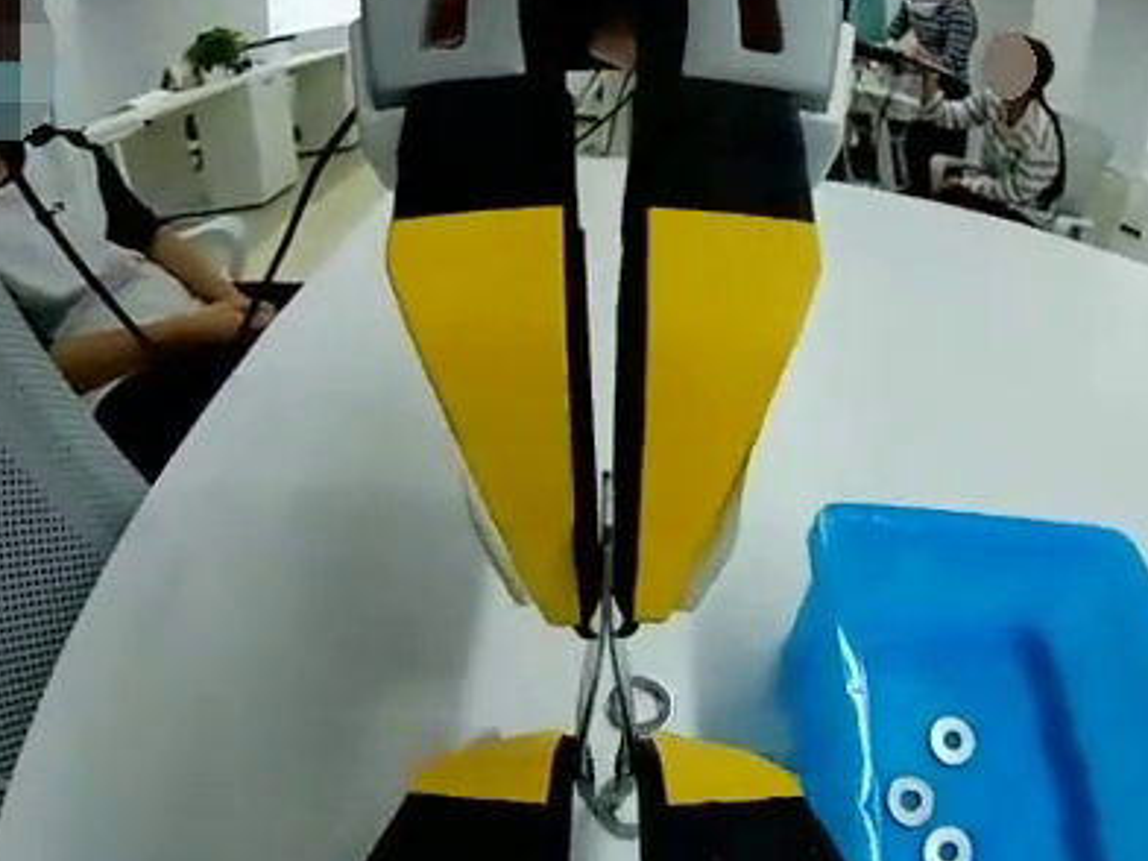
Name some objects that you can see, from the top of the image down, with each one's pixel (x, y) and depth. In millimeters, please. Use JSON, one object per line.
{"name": "green potted plant", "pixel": [224, 48], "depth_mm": 2452}
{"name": "white cabinet", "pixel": [317, 89], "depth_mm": 3121}
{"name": "white cabinet", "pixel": [247, 147], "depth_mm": 2524}
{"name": "gray mesh chair", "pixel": [1087, 147], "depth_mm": 1508}
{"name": "metal washer", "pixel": [950, 739], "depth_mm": 155}
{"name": "metal washer", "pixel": [909, 798], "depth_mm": 142}

